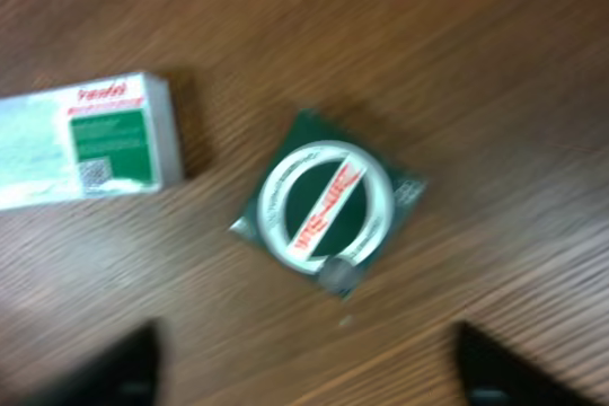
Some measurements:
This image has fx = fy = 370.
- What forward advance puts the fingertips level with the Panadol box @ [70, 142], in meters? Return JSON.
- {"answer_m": 0.085}
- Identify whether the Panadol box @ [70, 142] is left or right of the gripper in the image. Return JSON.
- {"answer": "left"}
